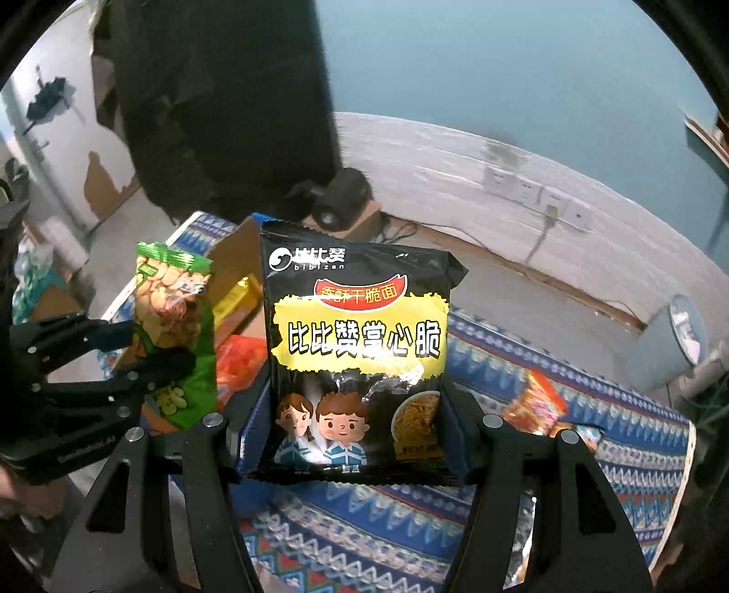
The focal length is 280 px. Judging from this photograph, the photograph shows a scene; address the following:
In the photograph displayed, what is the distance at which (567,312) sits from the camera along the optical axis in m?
0.737

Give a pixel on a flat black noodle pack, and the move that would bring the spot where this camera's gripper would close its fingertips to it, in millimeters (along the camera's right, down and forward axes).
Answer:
[360,347], offset (1, -19, -34)

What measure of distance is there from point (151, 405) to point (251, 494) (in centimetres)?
17.7

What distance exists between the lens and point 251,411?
7.8 cm

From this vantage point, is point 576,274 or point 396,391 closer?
point 396,391

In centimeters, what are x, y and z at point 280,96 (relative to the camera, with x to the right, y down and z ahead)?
(-19.3, -53.1, 59.6)

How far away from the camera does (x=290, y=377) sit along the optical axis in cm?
9.6

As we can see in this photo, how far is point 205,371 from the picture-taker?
6.46 inches

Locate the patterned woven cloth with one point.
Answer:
(637,438)

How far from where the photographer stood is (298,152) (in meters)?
0.766

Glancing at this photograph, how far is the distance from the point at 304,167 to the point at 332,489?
0.844 metres

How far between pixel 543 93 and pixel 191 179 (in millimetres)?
884

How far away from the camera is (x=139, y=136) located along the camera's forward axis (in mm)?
467

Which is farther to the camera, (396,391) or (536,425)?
(536,425)

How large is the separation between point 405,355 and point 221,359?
12.86 inches

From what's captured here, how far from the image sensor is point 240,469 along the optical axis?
0.200 ft

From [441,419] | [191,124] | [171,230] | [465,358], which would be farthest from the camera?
[171,230]

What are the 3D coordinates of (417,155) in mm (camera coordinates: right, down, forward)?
(197, -426, 768)

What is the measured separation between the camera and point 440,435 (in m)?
0.087
